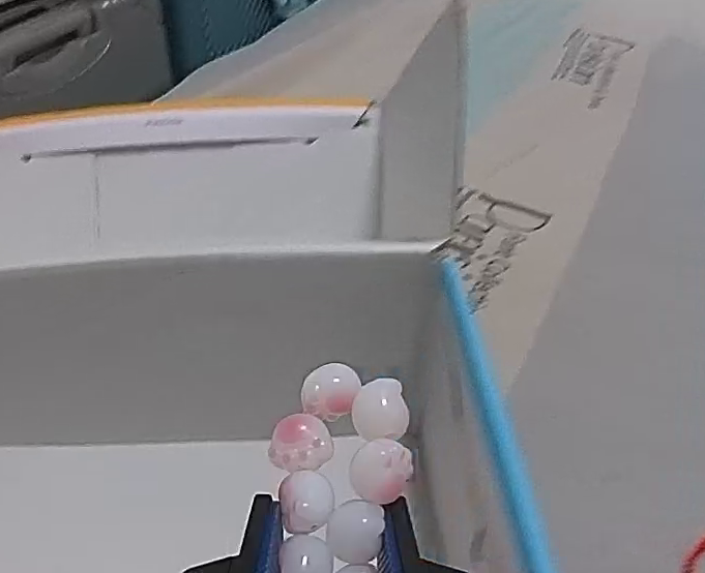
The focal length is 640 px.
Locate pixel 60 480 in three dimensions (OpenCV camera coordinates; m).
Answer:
(-0.159, 0.102, 0.309)

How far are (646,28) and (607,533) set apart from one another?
1.005 m

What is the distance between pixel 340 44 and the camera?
89.2cm

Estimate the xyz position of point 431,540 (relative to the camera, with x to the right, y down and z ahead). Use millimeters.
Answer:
(39, 123, 292)

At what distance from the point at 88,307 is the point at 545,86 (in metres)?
0.729

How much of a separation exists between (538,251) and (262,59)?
1.651 feet

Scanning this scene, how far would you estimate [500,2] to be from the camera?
1.043 m

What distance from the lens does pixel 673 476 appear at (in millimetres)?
319

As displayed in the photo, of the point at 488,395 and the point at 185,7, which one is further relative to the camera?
the point at 185,7

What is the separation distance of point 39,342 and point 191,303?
82mm

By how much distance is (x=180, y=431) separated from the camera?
0.329 meters

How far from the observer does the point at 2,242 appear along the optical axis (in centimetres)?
47.4

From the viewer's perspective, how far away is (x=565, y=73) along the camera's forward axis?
0.857 metres

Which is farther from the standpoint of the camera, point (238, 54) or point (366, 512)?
point (238, 54)

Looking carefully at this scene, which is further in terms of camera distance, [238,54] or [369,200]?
[238,54]

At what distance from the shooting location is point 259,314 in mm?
287

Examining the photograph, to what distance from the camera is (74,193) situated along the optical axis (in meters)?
0.478

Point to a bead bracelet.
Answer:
(335,568)
